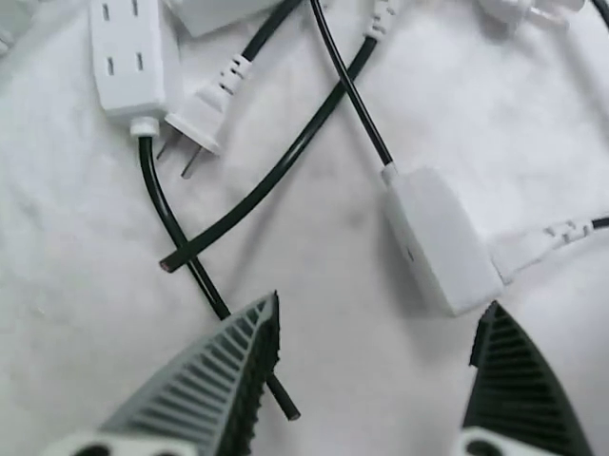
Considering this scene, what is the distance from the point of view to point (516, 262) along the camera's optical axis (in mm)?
163

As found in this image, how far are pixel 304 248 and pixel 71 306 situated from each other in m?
0.103

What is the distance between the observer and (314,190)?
17.6 cm

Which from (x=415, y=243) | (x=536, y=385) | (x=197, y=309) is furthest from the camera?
(x=197, y=309)

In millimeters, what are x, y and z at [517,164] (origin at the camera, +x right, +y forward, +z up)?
(82, 167, 25)

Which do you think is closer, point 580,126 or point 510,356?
point 510,356

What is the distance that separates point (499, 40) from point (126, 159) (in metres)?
0.162

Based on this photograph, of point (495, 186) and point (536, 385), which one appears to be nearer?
point (536, 385)

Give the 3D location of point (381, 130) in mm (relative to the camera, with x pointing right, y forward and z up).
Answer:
(31, 175, 40)

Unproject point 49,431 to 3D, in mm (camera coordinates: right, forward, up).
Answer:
(-108, 180, -86)

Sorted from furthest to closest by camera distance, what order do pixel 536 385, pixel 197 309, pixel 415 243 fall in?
pixel 197 309
pixel 415 243
pixel 536 385

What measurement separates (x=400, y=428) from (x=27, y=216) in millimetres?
181

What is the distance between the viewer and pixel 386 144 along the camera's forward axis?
174 mm

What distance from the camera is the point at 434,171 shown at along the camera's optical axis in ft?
0.521

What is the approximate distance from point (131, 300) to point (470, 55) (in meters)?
0.171

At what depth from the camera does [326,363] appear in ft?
0.556

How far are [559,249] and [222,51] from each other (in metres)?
0.157

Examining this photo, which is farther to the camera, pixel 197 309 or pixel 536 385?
pixel 197 309

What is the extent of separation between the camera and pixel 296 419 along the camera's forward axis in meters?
0.165

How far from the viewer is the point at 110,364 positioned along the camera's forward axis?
18.0 centimetres

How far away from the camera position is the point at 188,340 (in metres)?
0.177

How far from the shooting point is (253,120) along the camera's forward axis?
0.181 m

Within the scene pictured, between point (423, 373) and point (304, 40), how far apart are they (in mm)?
143
